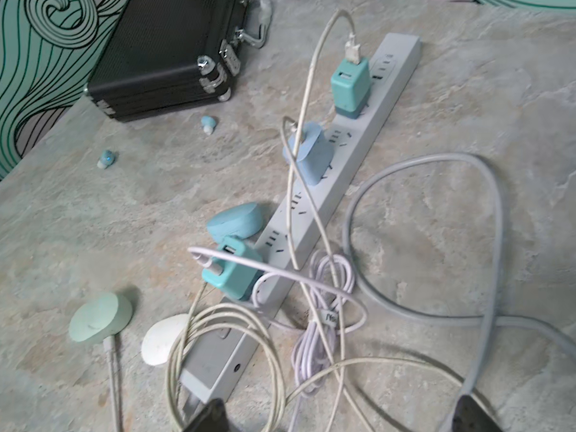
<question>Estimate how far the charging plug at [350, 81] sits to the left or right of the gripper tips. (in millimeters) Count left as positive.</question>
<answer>-16</answer>
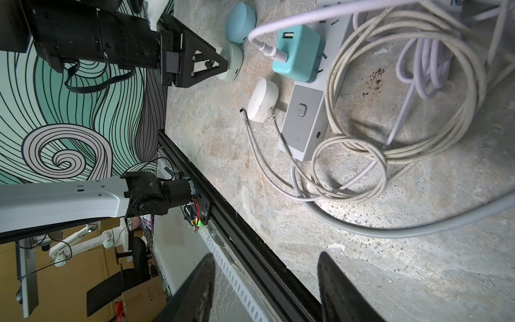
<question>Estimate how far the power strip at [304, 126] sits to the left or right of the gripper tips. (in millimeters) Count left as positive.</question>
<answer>-47</answer>
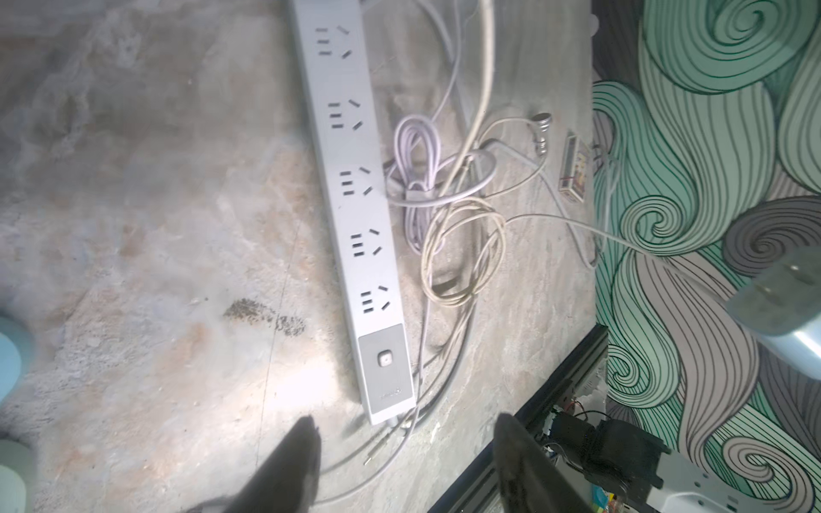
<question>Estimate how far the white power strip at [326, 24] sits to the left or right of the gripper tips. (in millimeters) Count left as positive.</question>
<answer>51</answer>
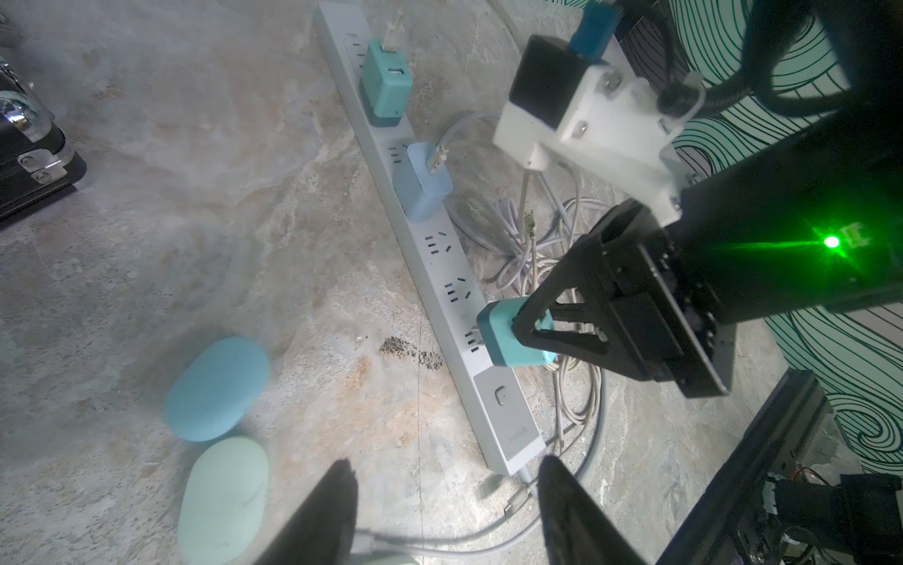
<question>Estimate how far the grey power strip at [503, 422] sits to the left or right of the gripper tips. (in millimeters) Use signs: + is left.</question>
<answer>-47</answer>
